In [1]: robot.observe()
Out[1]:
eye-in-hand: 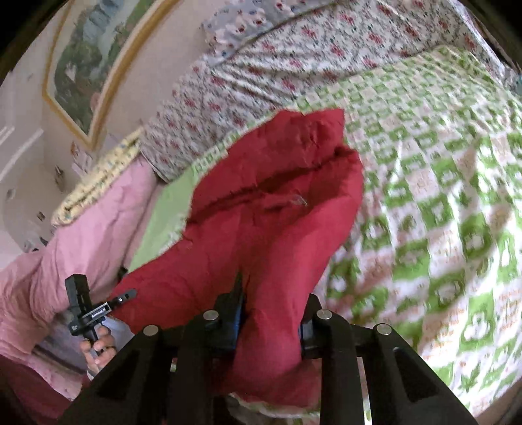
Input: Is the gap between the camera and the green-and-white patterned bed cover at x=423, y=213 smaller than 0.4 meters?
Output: yes
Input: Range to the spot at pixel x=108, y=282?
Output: It's roughly 0.676 meters from the lens.
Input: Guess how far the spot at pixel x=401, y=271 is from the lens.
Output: About 0.152 meters from the camera.
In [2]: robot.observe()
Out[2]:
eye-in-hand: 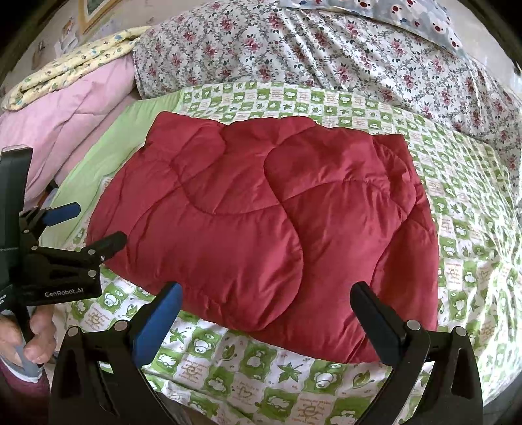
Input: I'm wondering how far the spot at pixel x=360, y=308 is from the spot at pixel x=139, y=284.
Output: Estimated: 0.234 meters.
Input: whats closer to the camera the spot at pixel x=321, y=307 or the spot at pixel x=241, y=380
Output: I'd say the spot at pixel x=321, y=307.
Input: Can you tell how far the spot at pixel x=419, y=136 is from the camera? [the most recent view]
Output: I'd say 0.376 meters.
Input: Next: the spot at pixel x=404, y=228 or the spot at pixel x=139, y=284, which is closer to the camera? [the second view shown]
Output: The spot at pixel x=404, y=228, I think.
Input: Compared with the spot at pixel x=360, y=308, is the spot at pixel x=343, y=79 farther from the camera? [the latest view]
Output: yes
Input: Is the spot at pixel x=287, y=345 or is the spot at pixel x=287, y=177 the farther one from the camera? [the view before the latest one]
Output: The spot at pixel x=287, y=177 is more distant.
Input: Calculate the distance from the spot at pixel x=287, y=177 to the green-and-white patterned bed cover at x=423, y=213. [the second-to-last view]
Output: About 0.241 meters, straight-line.
